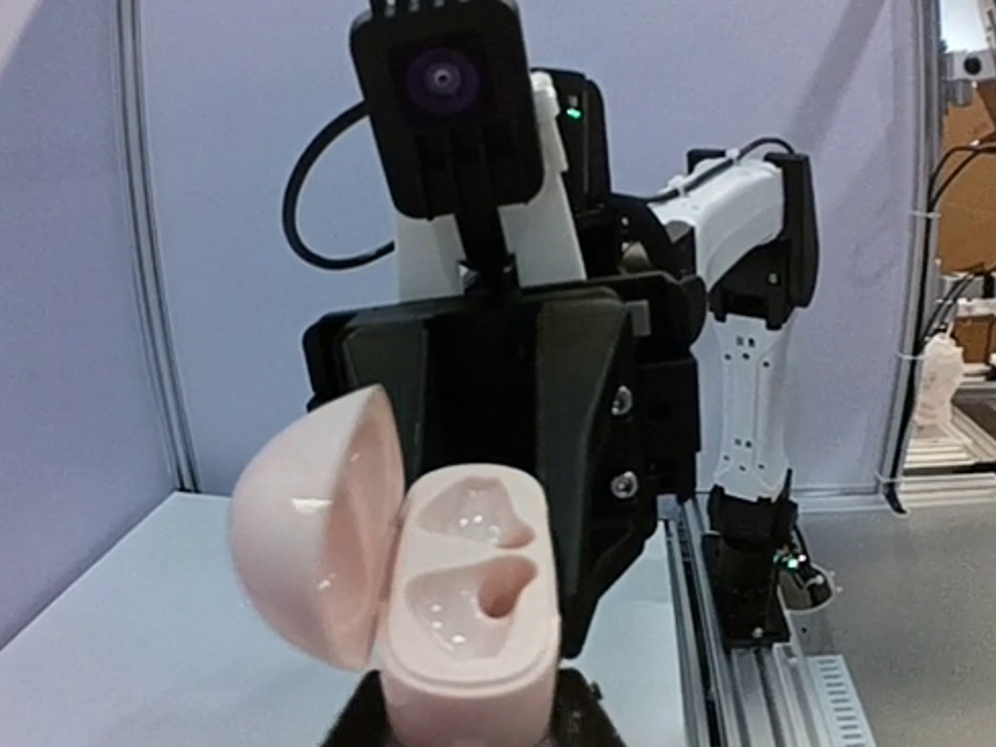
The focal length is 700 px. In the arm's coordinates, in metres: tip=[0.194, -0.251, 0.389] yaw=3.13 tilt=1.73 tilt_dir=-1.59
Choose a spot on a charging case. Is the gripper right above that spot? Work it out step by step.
Charging case: pixel (431, 580)
Spot straight below the gripper: (472, 700)
Offset right in the picture: about -0.004 m
Offset up in the picture: about -0.008 m (measured parallel to the ground, though from here the point appears above the landing spot)
Picture right, in the arm's axes = (cos(yaw), sin(yaw)) = (cos(3.13), sin(3.13)) = (-1.000, 0.012)
Picture up, in the arm's axes = (-sin(yaw), cos(yaw)) = (-0.012, -1.000)
Move = offset right * picture right + offset up * picture up = -0.004 * (-1.000, 0.012) + (-0.008) * (-0.012, -1.000) = (0.004, 0.008) m
New position = tip + move = (0.194, -0.251) + (0.004, 0.008) = (0.198, -0.243) m
Length of the move = sqrt(0.004^2 + 0.008^2) = 0.009 m
Lined up (within 0.02 m)? 0.009 < 0.02, so yes
